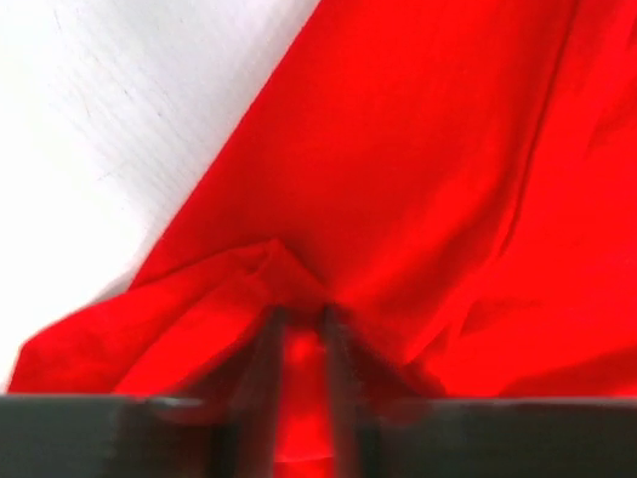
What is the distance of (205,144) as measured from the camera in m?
0.130

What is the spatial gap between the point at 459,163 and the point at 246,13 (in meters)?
0.061

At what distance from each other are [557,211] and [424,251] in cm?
3.6

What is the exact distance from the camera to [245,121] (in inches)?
4.75

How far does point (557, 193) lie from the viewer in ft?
0.396

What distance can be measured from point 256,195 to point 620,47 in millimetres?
89

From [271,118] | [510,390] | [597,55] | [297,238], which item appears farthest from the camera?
[510,390]

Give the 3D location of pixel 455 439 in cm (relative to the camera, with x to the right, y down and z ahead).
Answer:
(0.9, 1.3, 3.2)

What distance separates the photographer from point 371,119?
116 mm

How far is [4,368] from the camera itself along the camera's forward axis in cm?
21.8

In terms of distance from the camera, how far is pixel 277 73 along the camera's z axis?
0.112 m

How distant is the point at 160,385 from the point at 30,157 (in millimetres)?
91

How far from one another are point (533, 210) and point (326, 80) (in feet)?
0.203

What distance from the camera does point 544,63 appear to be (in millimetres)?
102

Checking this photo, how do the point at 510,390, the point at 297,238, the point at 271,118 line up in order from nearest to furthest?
the point at 271,118 < the point at 297,238 < the point at 510,390

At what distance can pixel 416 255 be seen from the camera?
0.136m

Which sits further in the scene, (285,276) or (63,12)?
(285,276)

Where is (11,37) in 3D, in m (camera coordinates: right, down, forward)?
(-0.074, -0.049, 0.114)

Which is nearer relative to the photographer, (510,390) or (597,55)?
(597,55)

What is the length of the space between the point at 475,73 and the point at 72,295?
0.157 m

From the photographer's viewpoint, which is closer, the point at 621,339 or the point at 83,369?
the point at 621,339

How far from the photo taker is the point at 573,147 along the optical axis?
0.112 m

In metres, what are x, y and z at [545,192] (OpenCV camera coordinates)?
(0.056, -0.012, 0.120)
